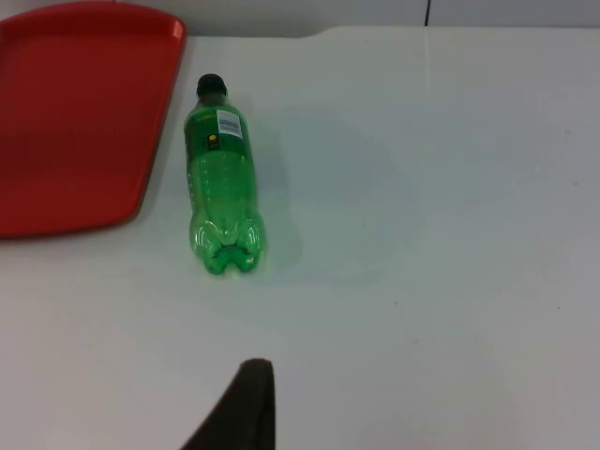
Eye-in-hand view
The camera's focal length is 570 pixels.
How far into the scene is the red tray located at x=76, y=112, counting from the camera?
(A) 34.5 centimetres (B) 62.7 centimetres
(B)
Depth to the spot at x=216, y=63, please.
(A) 145.5 centimetres (B) 68.3 centimetres (C) 32.1 centimetres (D) 309.8 centimetres
(B)
Compare the depth of the spot at x=307, y=16 and the spot at x=84, y=300. Which is farther?
(A) the spot at x=307, y=16 (B) the spot at x=84, y=300
(A)
what is distance of the spot at x=472, y=294 to the camera
(A) 22.6 centimetres (B) 11.1 centimetres (C) 46.1 centimetres
(C)
Tell me the distance between the camera and the spot at x=479, y=245.
(A) 25.1 centimetres (B) 49.3 centimetres
(B)
Find the distance between the spot at x=297, y=195 and the camera.
(A) 86.2 centimetres (B) 54.0 centimetres
(B)
Would you say the spot at x=467, y=40 sits under 200 centimetres away from the camera?
(A) No (B) Yes
(B)
Taking depth into account, what's the distance between the spot at x=297, y=195 and the spot at x=479, y=245?
(A) 17.0 centimetres (B) 9.6 centimetres
(A)
